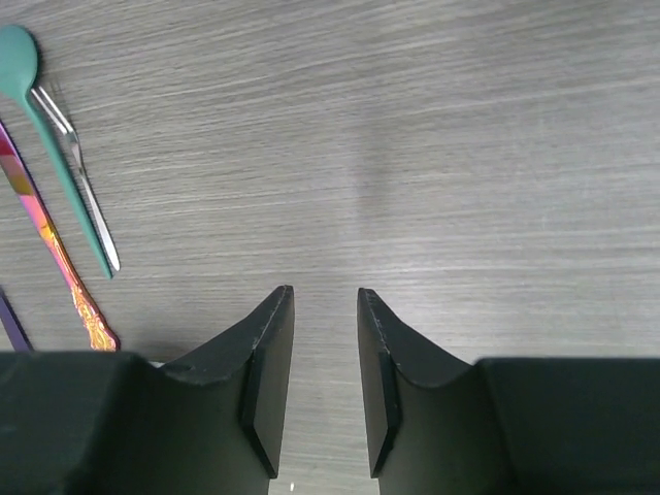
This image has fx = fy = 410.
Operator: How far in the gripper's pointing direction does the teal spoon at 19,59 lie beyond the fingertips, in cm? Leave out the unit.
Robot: 17.4
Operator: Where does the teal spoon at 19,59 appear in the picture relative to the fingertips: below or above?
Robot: above
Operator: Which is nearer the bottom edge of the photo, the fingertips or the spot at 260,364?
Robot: the spot at 260,364
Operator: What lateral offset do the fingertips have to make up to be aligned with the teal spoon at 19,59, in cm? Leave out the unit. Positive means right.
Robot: -19.9
